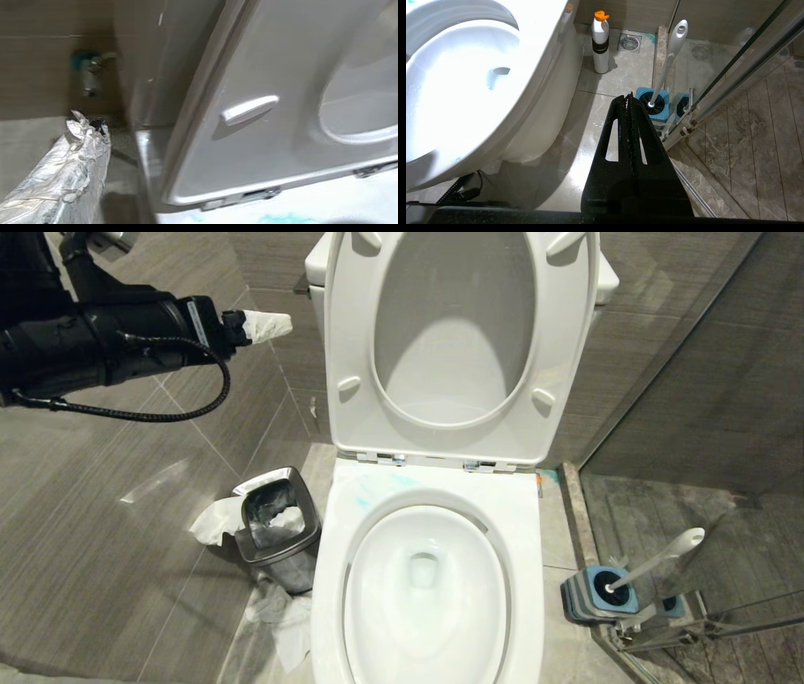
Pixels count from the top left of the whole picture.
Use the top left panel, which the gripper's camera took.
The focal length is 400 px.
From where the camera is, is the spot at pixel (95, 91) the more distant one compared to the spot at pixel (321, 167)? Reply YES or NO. YES
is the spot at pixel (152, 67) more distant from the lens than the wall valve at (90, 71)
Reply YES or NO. NO
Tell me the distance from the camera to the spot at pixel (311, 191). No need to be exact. approx. 0.47 metres
